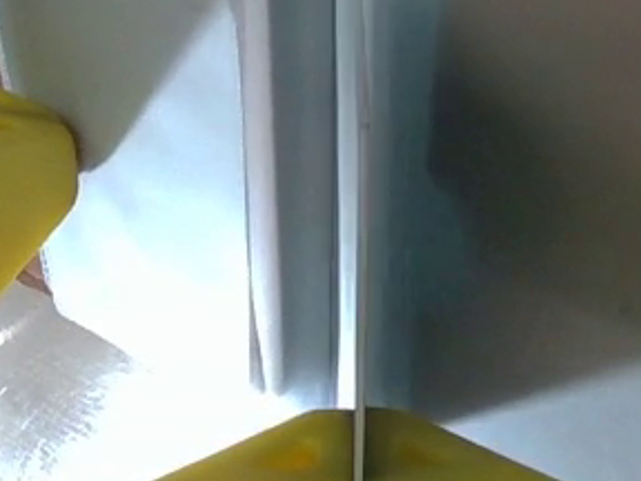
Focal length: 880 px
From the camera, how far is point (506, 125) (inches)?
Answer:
4.2 inches
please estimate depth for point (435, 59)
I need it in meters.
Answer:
0.108 meters
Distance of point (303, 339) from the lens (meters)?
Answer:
0.136 meters
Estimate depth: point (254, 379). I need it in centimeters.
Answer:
14.6 centimeters
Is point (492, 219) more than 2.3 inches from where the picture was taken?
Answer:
Yes
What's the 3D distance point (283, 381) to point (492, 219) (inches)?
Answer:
1.9 inches
